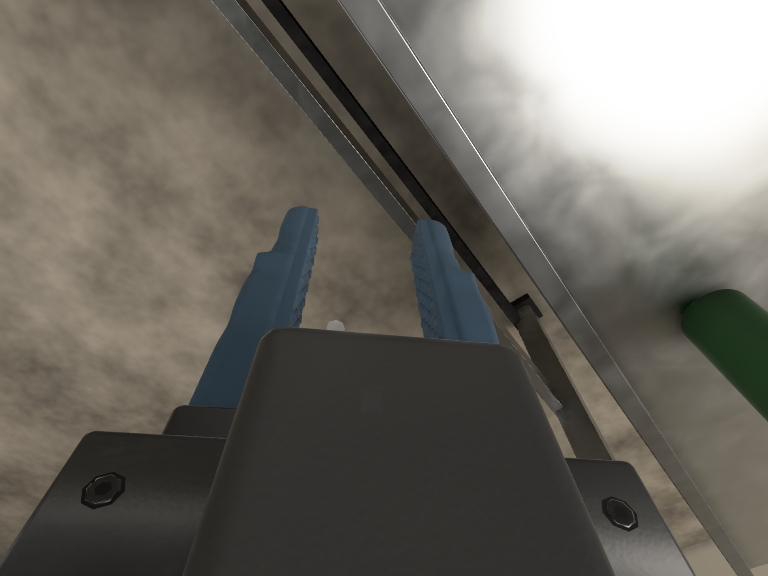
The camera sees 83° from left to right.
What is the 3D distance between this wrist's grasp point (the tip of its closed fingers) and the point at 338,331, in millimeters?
119

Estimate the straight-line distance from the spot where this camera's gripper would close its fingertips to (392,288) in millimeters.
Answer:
1291

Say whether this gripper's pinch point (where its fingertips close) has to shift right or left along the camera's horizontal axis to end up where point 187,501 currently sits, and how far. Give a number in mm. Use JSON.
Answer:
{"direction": "left", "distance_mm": 17}

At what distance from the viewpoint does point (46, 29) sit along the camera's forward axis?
103.3 centimetres

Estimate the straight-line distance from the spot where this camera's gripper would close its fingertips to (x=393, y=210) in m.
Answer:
0.660

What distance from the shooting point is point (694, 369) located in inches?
17.65

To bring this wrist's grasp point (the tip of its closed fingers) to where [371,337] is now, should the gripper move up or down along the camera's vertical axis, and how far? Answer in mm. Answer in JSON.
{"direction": "down", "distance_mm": 27}

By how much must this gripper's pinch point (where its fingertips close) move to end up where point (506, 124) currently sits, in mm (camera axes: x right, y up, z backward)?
(94, 96, -144)

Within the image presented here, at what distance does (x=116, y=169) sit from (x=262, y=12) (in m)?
0.591

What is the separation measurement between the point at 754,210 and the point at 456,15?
28.8 centimetres

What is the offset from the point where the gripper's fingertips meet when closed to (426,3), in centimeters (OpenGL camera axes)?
(3.3, 15.6, -10.3)

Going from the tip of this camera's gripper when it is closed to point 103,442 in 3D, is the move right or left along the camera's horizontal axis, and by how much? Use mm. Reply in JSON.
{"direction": "left", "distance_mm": 31}

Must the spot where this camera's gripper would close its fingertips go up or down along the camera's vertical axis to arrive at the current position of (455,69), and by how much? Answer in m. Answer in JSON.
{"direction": "up", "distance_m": 0.125}

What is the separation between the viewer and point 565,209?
0.348 meters

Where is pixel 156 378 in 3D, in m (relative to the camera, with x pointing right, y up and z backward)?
(-0.861, -0.342, -1.648)

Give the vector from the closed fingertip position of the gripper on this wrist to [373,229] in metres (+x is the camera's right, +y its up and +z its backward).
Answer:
(-0.025, 0.159, -1.171)

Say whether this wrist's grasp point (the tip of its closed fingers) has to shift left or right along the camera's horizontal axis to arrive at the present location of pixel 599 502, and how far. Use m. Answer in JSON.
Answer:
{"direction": "right", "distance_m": 0.037}

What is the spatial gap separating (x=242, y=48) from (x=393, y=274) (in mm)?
753

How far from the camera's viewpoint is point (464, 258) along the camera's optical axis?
1.299 meters

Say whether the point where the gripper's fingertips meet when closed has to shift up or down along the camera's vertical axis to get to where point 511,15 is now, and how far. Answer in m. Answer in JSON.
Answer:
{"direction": "up", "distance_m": 0.151}
